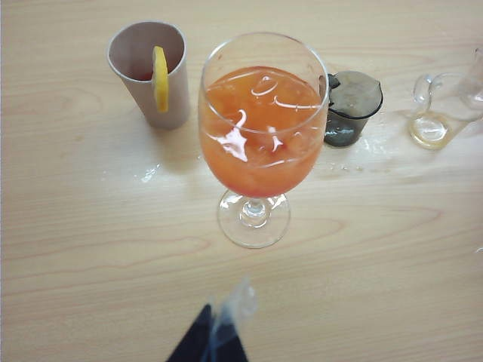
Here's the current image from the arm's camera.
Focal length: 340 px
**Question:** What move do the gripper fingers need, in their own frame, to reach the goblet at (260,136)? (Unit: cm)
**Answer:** right 1.5, up 1.6, forward 9.6

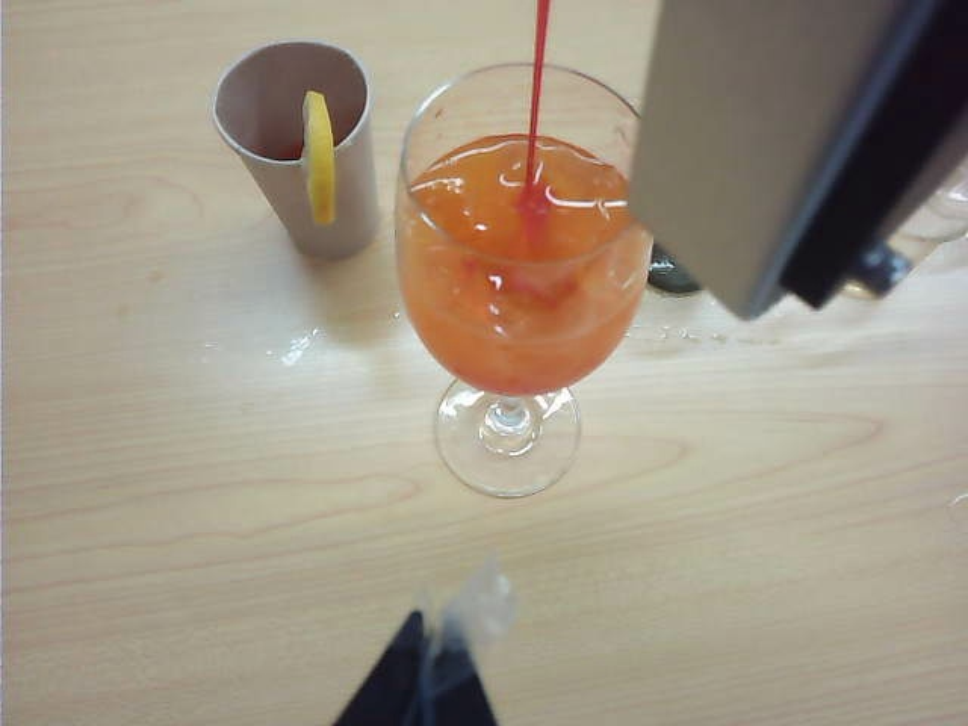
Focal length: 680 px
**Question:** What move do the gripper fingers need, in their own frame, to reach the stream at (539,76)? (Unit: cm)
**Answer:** right 1.9, up 5.7, forward 13.7

